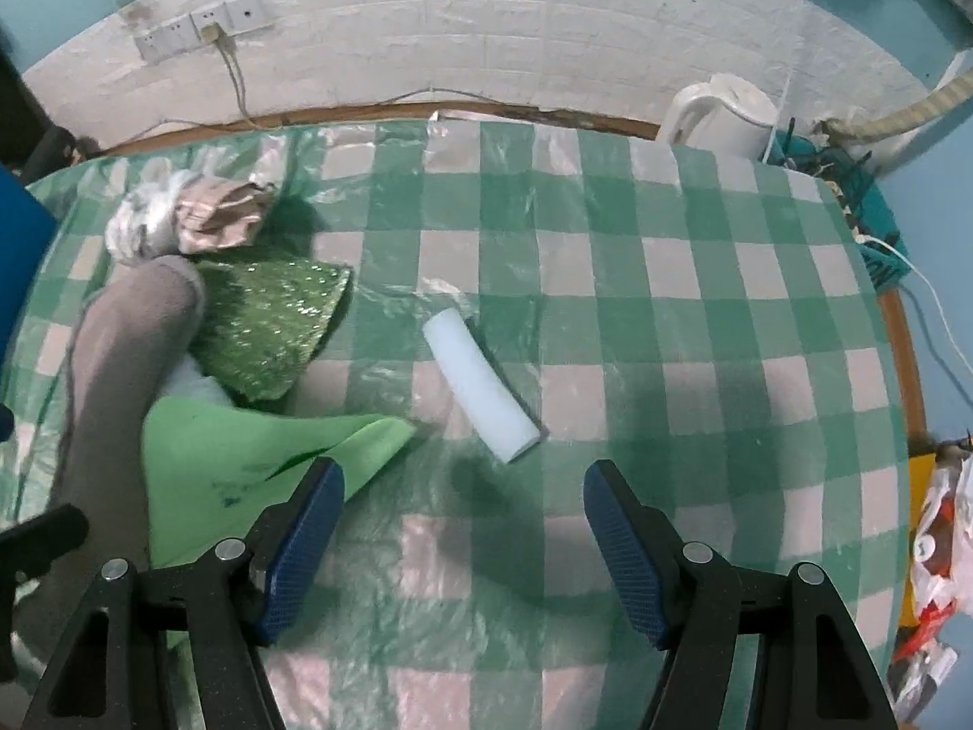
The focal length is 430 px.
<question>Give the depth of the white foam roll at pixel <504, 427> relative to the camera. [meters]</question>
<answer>Around 0.171 m.</answer>
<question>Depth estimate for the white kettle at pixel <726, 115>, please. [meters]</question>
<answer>Around 0.437 m.</answer>
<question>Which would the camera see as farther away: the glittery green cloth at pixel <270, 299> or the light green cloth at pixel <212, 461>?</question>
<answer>The glittery green cloth.</answer>
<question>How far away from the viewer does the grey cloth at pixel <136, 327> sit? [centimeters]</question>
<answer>Around 14.2 cm.</answer>
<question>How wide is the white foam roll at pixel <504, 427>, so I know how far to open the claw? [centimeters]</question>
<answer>Around 1.9 cm.</answer>
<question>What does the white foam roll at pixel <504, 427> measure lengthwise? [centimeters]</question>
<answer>Around 6.8 cm.</answer>
